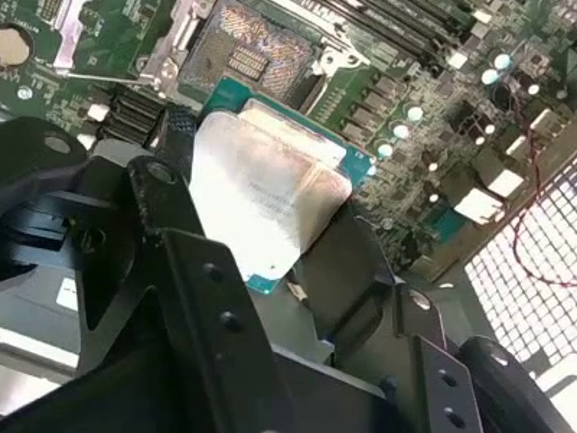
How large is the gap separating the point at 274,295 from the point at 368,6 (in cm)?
16.4

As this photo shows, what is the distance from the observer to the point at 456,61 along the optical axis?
11.49 inches

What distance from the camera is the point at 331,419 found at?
8.3cm

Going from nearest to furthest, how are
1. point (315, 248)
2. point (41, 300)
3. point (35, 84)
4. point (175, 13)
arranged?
point (315, 248)
point (41, 300)
point (175, 13)
point (35, 84)

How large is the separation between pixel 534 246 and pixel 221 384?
0.910 ft

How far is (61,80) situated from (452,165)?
22.9 cm

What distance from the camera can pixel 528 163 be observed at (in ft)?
1.09

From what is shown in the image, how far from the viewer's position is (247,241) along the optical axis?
15.4 centimetres

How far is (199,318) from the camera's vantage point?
0.244ft

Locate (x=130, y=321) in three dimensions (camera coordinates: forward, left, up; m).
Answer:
(0.090, 0.025, -0.017)

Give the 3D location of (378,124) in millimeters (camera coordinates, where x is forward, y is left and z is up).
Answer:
(331, -50, 52)

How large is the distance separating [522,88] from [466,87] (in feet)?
0.10

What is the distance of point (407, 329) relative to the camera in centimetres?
10.9

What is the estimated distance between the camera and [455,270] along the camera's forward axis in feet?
1.16

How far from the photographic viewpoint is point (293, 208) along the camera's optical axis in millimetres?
150

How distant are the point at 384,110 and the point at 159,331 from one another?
0.870ft

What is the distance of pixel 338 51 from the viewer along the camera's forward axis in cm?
30.1

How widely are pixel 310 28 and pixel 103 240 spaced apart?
0.22 m

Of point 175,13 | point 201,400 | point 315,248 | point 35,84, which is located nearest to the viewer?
point 201,400

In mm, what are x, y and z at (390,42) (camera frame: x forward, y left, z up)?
(301, -52, 90)

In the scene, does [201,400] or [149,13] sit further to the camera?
[149,13]

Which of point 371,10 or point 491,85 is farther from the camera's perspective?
point 491,85

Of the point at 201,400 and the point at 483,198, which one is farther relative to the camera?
the point at 483,198
